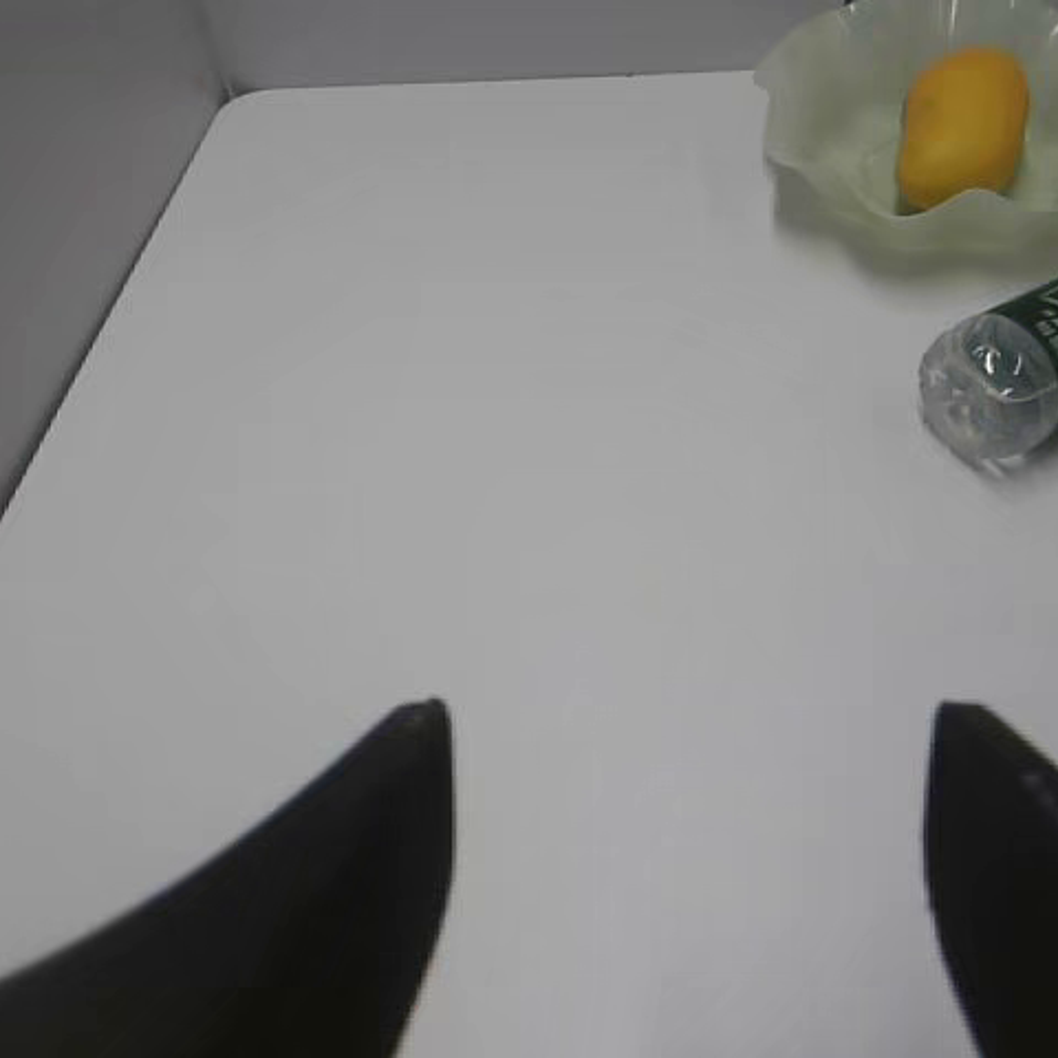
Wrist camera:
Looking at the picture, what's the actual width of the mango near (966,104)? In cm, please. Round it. Roughly 6 centimetres.
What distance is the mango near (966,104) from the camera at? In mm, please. It's about 541 millimetres away.
